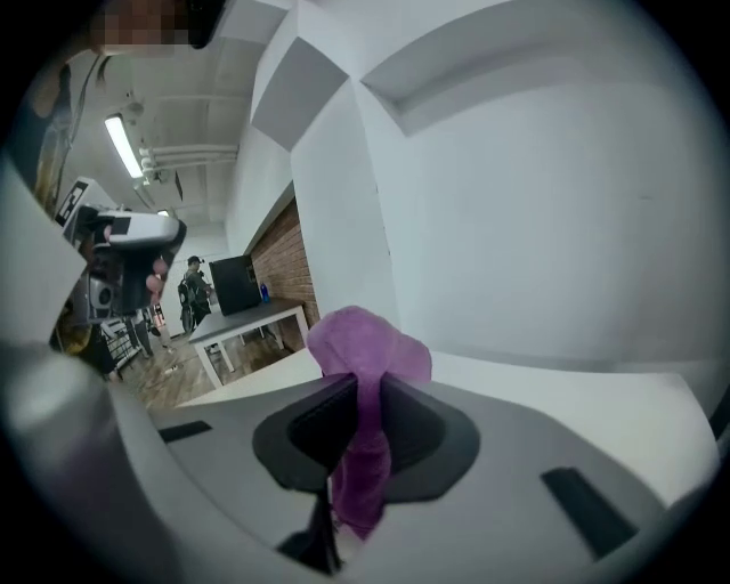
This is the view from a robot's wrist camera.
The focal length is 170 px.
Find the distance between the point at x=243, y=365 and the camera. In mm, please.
The camera is 1802 mm from the point at x=243, y=365.
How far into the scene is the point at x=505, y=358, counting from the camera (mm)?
Around 404 mm.
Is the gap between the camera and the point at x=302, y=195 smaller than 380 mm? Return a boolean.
False
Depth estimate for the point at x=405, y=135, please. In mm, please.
I'd estimate 420 mm.
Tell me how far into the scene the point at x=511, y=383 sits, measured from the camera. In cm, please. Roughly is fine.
Somewhere near 20 cm.
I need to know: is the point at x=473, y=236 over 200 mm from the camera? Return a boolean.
True
